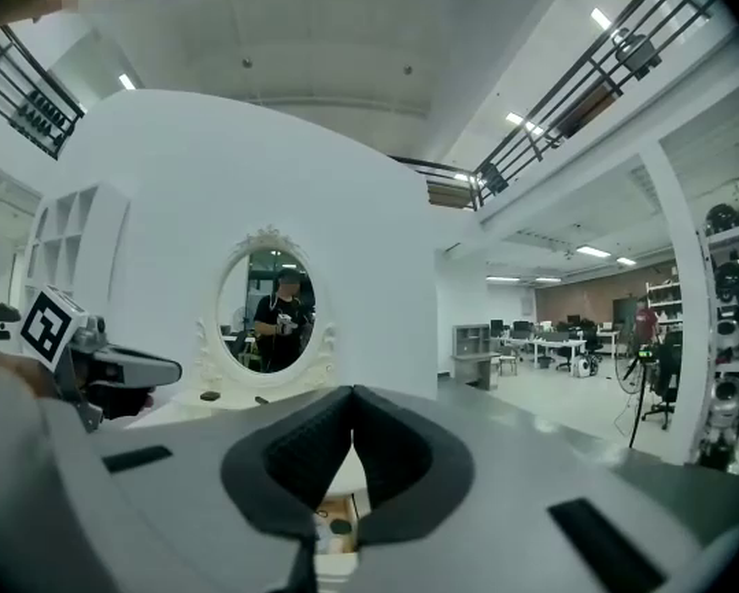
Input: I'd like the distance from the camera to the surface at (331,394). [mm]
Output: Approximately 96 mm
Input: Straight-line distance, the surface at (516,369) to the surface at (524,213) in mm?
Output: Approximately 3807 mm
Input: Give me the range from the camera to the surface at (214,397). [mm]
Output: Approximately 669 mm
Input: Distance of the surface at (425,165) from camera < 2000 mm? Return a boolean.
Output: False
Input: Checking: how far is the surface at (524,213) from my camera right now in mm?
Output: Approximately 2177 mm
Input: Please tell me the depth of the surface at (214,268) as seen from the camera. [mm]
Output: Approximately 786 mm
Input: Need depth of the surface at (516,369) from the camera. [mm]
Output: Approximately 4295 mm
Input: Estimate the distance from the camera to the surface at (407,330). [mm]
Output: Approximately 988 mm
